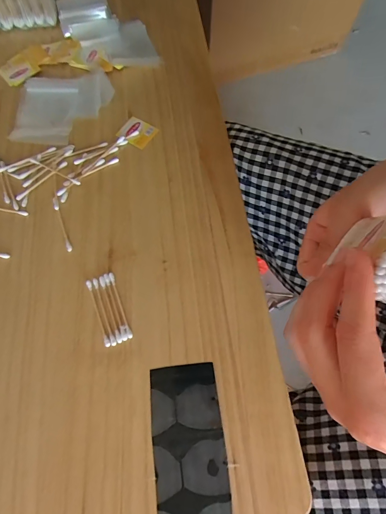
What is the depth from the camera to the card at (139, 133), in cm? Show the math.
Edges: (124, 124), (150, 140)
Physical span across the line of sight ≈ 4.1 cm
Apparent span = √((150 − 124)² + (140 − 124)²) = 31 px
Focal length ≈ 300 px
Depth = focal length × physical span ÷ apparent span = 300 × 4.1 ÷ 31 = 39.7 cm
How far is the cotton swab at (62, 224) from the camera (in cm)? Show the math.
Edges: (54, 196), (70, 252)
Physical span across the line of sight ≈ 6.5 cm
Apparent span = √((70 − 54)² + (252 − 196)²) = 58 px
Depth = focal length × physical span ÷ apparent span = 300 × 6.5 ÷ 58 = 33.6 cm
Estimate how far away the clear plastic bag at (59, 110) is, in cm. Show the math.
Edges: (18, 106), (113, 96)
Physical span across the line of sight ≈ 12.8 cm
Apparent span = √((113 − 18)² + (106 − 96)²) = 96 px
Depth = focal length × physical span ÷ apparent span = 300 × 12.8 ÷ 96 = 40.0 cm
